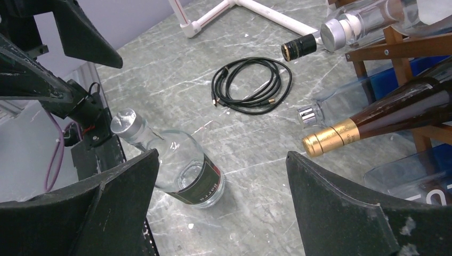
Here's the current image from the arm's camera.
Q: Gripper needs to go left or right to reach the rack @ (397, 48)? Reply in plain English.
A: For alignment with the rack @ (397, 48), the direction of travel is right.
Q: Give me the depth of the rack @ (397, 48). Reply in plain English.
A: Relative to the camera, the rack @ (397, 48) sits at a depth of 284 millimeters.
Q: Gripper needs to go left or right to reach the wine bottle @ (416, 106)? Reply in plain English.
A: In this image, the wine bottle @ (416, 106) sits on the gripper's right.
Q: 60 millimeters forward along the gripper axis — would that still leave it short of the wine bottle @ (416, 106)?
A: Yep.
